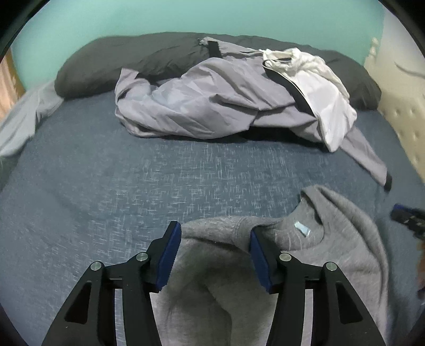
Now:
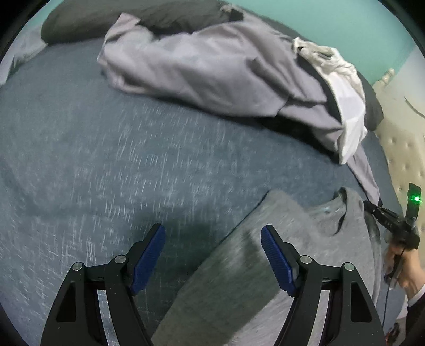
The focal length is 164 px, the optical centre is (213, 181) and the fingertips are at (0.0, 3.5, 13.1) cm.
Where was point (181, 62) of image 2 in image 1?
[170, 111]
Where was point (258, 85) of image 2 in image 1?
[226, 111]
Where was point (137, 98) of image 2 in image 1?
[150, 139]
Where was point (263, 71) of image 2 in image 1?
[226, 100]
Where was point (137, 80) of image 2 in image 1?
[147, 128]
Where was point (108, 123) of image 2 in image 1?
[134, 160]
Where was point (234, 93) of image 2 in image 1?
[209, 123]
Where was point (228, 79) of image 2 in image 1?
[201, 115]
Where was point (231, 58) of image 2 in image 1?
[200, 99]
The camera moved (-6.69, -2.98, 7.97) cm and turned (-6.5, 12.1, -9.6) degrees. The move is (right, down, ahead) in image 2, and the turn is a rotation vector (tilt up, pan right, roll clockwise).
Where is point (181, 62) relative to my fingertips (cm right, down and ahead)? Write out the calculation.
Same point in image 1: (170, 111)
Lens distortion: significant, but it mostly cancels in the depth
With the camera's turn undone = (170, 111) rotated by (6.5, -12.1, 9.6) degrees = (142, 71)
Disparity in x = 142 - 181 = -39 px
Pixels from centre = 142 - 213 = -71 px
Depth = (focal length * move right - pixels from centre * move ahead) / disparity = (164 * (-6.69) - (-71) * 7.97) / (-39) = (-1097.16 - (-565.87)) / (-39) = -531.29 / (-39) = 13.6 cm
Right of the camera ~ -3.4 cm
Down from the camera ~ -12.5 cm
From the fingertips = (right, down, depth) - fingertips = (-3.4, -12.5, 13.6) - (0.0, 3.5, 13.1) = (-3.4, -16.0, 0.5) cm
Between the fingers? no
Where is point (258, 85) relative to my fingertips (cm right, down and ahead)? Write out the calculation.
Same point in image 1: (226, 111)
Lens distortion: too large to triangulate
Depth ~ 16.6 cm
Right of the camera ~ 5.4 cm
Down from the camera ~ -11.5 cm
From the fingertips = (right, down, depth) - fingertips = (5.4, -11.5, 16.6) - (0.0, 3.5, 13.1) = (5.4, -15.0, 3.5) cm
Between the fingers? no
